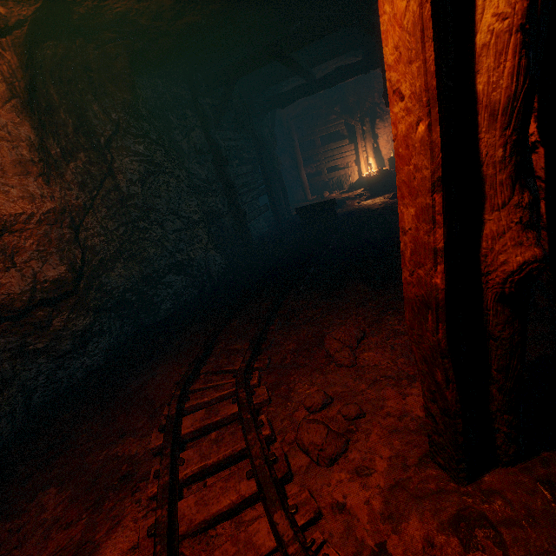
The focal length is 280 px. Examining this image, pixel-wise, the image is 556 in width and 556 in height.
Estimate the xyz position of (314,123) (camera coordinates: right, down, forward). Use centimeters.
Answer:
(178, -763, 1375)

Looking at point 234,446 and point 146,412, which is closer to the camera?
point 234,446

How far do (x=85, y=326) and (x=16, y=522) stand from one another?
2.44 m

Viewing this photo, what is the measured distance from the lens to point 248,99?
8.39 metres

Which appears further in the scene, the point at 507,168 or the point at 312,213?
the point at 312,213

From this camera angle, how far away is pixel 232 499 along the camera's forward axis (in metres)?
1.93

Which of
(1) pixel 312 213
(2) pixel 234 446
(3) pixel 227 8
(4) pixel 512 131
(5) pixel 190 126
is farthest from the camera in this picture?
(1) pixel 312 213

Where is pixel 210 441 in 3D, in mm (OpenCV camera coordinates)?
(-587, 1428, 2424)

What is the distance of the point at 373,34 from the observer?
5.55 meters

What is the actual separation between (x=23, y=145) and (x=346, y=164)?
13161 millimetres

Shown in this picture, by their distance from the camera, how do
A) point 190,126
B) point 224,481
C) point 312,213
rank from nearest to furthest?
point 224,481 < point 190,126 < point 312,213

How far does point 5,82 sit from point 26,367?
3467mm

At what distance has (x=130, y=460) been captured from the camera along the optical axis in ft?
8.74

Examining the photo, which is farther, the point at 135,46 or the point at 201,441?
the point at 135,46

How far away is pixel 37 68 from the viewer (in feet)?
11.7

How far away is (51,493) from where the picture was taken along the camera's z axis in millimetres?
2574

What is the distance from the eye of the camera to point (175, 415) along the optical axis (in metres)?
2.72

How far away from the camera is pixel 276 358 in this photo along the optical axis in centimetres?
335

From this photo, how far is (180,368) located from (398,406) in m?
2.62

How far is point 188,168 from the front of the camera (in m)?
6.72

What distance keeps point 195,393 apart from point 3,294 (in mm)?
2564

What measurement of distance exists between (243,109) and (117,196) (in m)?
4.68

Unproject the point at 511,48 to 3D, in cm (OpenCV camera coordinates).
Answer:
(73, -72, 88)
